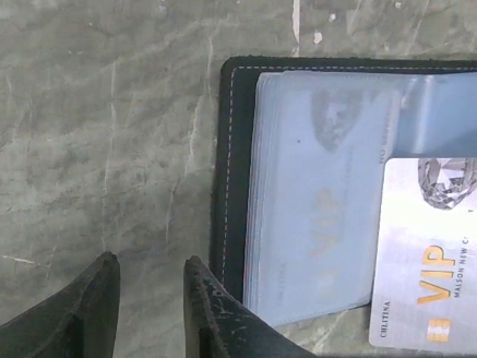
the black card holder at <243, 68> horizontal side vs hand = right
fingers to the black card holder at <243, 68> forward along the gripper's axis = 2.1 inches
